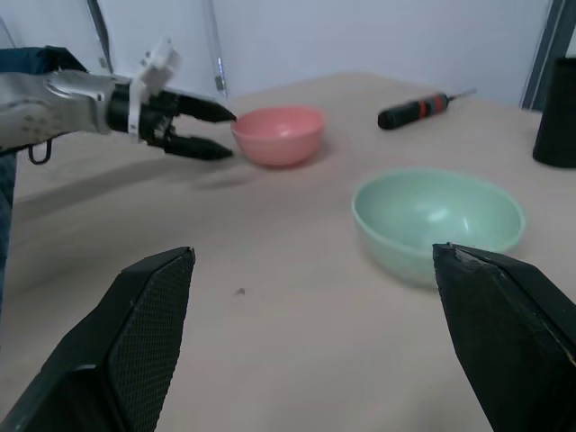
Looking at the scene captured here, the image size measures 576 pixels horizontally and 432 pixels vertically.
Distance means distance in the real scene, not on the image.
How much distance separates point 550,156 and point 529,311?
0.448 m

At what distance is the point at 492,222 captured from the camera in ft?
0.932

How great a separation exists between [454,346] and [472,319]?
0.014 meters

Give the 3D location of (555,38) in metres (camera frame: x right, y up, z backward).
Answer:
(0.482, 0.314, -0.621)

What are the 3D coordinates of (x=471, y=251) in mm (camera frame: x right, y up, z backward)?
(45, -9, -85)

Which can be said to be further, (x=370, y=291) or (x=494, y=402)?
(x=370, y=291)

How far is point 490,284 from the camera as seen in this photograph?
72mm

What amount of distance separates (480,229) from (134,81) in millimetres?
367

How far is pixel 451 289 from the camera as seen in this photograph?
0.089m

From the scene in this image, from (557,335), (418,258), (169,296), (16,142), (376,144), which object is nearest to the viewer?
(557,335)

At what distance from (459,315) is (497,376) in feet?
0.054

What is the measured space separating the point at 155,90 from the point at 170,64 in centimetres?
3.3

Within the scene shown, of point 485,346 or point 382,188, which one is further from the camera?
point 382,188

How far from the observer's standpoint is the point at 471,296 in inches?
3.11

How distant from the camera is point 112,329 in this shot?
0.197 feet

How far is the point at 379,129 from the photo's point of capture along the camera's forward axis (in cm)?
55.5

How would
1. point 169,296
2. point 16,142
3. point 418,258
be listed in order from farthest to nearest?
1. point 16,142
2. point 418,258
3. point 169,296

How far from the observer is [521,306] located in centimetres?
6.5

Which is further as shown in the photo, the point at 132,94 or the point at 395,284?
the point at 132,94

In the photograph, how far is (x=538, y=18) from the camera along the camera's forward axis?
64.3 cm

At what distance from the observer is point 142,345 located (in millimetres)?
66

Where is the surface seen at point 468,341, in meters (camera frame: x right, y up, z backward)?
(0.042, -0.029, -0.081)

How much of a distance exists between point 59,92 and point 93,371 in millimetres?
396
